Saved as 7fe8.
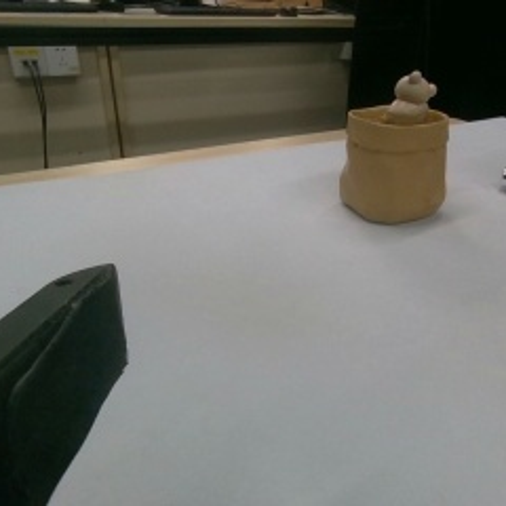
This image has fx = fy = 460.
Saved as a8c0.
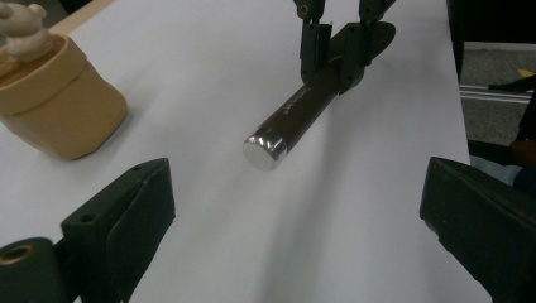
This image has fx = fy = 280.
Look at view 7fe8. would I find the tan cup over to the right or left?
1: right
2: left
1
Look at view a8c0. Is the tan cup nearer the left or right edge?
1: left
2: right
1
